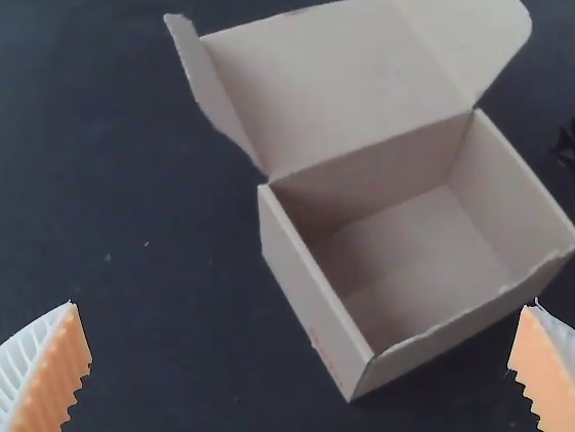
Query: distance camera the spot at pixel [276, 237]
[centimeters]
Result: 35.3 centimeters
Query: distance camera the box @ [412, 269]
[centimeters]
Result: 41.2 centimeters
Query: distance camera the spot at pixel [316, 326]
[centimeters]
Result: 34.9 centimeters
Query: distance camera the spot at pixel [372, 421]
[centimeters]
Result: 34.9 centimeters
Query: distance camera the spot at pixel [38, 399]
[centimeters]
Result: 9.7 centimeters
Query: distance camera the spot at pixel [442, 32]
[centimeters]
Result: 40.0 centimeters
Query: Find the depth of the spot at pixel [351, 218]. [centimeters]
Result: 42.6 centimeters
Query: what depth is the spot at pixel [521, 96] at
[centimeters]
Result: 53.1 centimeters
